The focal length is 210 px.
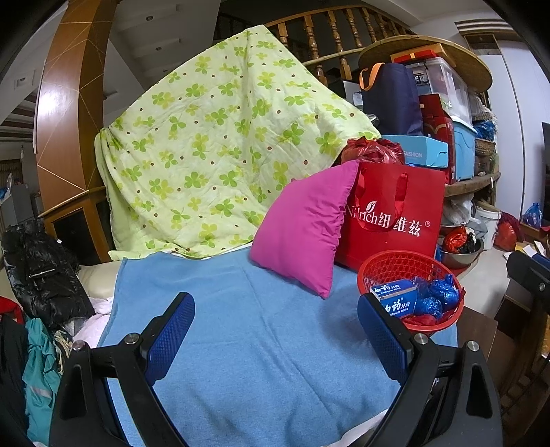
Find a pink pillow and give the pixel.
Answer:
(305, 227)

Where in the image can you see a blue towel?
(248, 344)

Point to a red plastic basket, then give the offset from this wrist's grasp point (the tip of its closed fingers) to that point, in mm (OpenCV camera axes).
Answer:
[388,263], offset (271, 29, 317)

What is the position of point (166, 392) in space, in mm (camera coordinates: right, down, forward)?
(-223, 320, 302)

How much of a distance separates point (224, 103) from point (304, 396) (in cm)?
129.9

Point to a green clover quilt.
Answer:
[213, 145]

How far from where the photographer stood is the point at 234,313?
1.735ft

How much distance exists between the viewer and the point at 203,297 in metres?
0.607

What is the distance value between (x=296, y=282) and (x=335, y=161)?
0.472m

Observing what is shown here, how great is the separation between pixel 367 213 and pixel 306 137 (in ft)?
1.459

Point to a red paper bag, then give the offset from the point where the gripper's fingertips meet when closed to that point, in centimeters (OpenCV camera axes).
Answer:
(395, 213), offset (30.5, -9.4, 34.2)

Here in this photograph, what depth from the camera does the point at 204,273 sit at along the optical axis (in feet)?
2.439

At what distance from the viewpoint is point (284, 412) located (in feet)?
0.867

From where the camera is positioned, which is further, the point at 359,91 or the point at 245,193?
the point at 359,91

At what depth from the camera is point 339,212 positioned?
54.9cm

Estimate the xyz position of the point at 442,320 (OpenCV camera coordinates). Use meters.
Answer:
(0.306, 0.154, 0.271)

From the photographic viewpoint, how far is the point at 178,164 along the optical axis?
1009 mm

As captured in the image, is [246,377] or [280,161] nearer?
[246,377]

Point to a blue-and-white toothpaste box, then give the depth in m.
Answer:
[395,296], 0.317 m

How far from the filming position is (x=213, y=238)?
1011 millimetres

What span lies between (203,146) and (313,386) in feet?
3.777

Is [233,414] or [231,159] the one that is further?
[231,159]

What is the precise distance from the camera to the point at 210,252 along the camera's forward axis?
3.113ft
